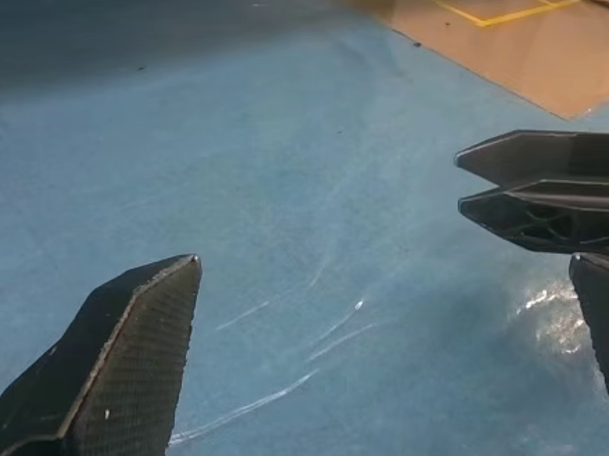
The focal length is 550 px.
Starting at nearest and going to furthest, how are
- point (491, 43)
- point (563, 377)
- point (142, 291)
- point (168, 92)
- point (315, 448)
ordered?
point (142, 291) < point (315, 448) < point (563, 377) < point (168, 92) < point (491, 43)

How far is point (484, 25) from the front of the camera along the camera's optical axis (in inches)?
21.98

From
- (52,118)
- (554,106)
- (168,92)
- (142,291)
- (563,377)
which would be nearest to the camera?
(142,291)

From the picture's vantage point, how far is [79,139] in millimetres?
327

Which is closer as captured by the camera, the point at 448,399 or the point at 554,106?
the point at 448,399

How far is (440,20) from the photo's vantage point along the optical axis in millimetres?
555

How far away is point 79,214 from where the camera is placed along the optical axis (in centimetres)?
27.6

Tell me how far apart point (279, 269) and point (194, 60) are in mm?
237

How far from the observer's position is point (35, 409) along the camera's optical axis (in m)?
0.061

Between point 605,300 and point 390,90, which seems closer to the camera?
point 605,300

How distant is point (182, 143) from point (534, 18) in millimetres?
457

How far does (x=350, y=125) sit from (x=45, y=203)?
0.642 feet

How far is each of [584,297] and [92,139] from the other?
0.973 ft

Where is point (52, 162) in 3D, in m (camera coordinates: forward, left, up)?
(0.307, 0.140, 0.036)

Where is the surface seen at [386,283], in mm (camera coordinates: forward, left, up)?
(260, -39, -27)

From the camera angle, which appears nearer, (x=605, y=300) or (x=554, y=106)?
(x=605, y=300)

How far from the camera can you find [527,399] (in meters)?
0.218

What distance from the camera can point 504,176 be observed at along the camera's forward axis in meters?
0.250

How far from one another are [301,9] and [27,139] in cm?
31.6

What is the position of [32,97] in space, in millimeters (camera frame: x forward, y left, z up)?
(359, 176, 85)

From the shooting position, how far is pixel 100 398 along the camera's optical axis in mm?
65

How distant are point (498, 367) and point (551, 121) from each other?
0.253m

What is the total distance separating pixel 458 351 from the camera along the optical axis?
0.233 m
